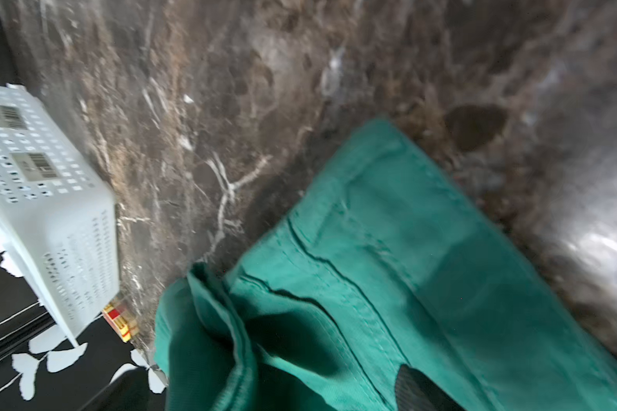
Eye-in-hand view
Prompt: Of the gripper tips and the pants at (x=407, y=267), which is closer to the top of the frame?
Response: The pants at (x=407, y=267)

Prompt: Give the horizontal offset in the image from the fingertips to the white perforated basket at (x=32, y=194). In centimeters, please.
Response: Left by 22.9 cm

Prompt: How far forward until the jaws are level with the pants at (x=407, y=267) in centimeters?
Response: Around 2.5 cm

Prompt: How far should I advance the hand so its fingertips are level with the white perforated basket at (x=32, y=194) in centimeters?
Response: Around 17.1 cm

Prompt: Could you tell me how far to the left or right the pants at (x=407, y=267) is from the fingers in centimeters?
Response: Right by 5.4 cm

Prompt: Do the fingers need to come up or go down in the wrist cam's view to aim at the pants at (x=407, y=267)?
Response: Up

